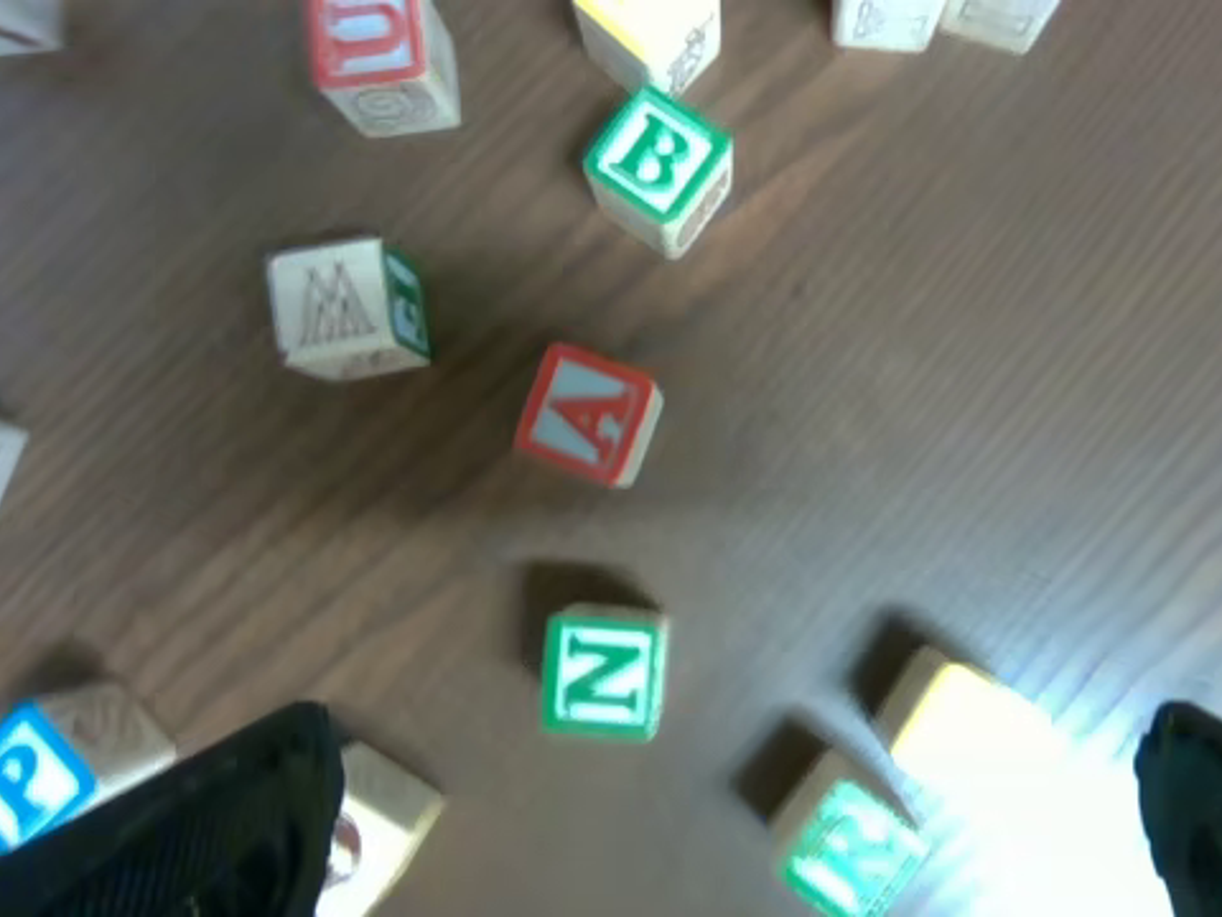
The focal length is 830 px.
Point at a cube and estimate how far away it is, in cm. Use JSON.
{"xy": [378, 54], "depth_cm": 22.2}
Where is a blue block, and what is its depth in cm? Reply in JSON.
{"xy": [21, 785], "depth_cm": 20.8}
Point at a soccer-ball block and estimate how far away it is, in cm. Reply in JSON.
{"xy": [77, 747], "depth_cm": 21.1}
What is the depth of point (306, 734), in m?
0.090
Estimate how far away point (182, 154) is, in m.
0.252
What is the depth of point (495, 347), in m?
0.248
